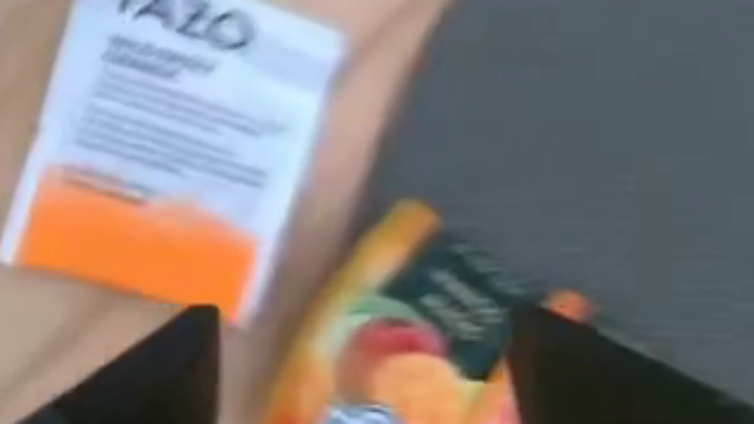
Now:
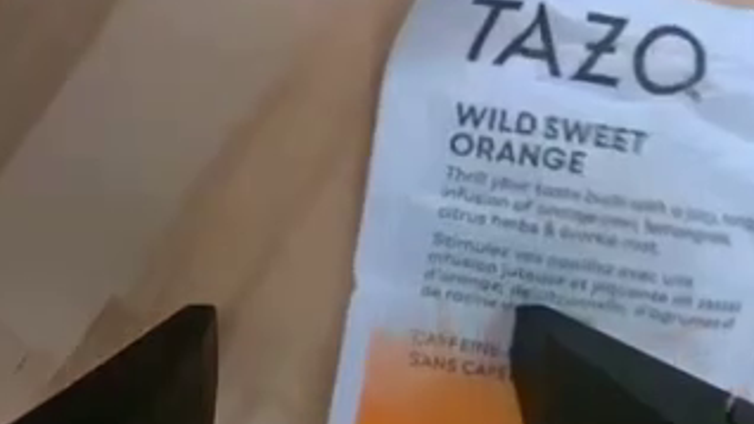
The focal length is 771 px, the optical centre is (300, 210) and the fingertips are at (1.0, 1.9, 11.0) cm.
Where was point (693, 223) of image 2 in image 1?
[239, 121]
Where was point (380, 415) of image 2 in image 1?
[45, 215]
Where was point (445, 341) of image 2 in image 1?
[88, 173]
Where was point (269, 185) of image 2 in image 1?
out of view
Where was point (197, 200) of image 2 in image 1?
out of view
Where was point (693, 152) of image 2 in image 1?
[242, 82]
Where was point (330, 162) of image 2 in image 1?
[37, 58]
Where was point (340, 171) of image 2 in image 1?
[41, 61]
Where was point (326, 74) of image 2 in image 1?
[46, 6]
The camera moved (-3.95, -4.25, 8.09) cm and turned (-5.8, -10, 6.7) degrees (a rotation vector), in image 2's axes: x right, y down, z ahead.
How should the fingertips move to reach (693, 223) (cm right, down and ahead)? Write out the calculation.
Match in image 1: (239, 121)
Lens distortion: small
Corrected for the turn = (239, 121) rotated by (5.8, 10, -6.7) degrees = (359, 41)
Parallax in x = 359 - 693 = -334 px
Pixels from centre = 359 - 300 = 59 px
Depth = (focal length × move right - pixels from centre × move ahead) / parallax = (771 × (-3.95) - 59 × 8.09) / (-334) = (-3045.45 - 477.31) / (-334) = -3522.76 / (-334) = 10.5 cm
Right of the camera = (x - centre x) × depth / focal length = (693 - 300) × 10.5 / 771 = 5.4 cm
Down from the camera = (y - centre y) × depth / focal length = (223 - 210) × 10.5 / 771 = 0.2 cm
Offset = (right, down, depth) - fingertips = (5.4, 0.2, 10.5) - (1.0, 1.9, 11.0) = (4.4, -1.7, -0.5) cm
Between the fingers? maybe
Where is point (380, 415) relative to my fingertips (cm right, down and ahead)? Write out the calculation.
Match in image 1: (45, 215)
Lens distortion: small
Corrected for the turn = (45, 215) rotated by (5.8, 10, -6.7) degrees = (185, 159)
Parallax in y = 159 - 415 = -256 px
Pixels from centre = 159 - 210 = -51 px
Depth = (focal length × move down - pixels from centre × move ahead) / parallax = (771 × (-4.25) - (-51) × 8.09) / (-256) = (-3276.75 - (-412.59)) / (-256) = -2864.16 / (-256) = 11.2 cm
Right of the camera = (x - centre x) × depth / focal length = (380 - 300) × 11.2 / 771 = 1.2 cm
Down from the camera = (y - centre y) × depth / focal length = (415 - 210) × 11.2 / 771 = 3.0 cm
Offset = (right, down, depth) - fingertips = (1.2, 3.0, 11.2) - (1.0, 1.9, 11.0) = (0.2, 1.1, 0.2) cm
Between the fingers? maybe
